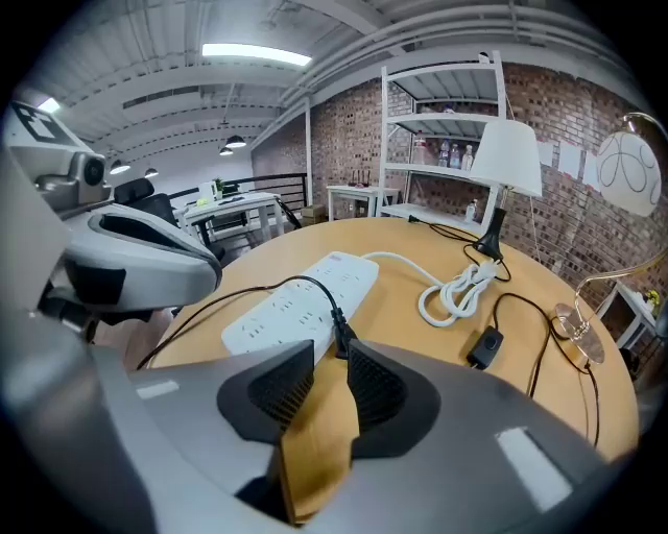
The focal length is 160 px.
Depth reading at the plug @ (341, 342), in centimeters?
The camera is 14.3 centimetres from the plug @ (341, 342).
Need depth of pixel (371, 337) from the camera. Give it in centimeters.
Approximately 17.0 centimetres.
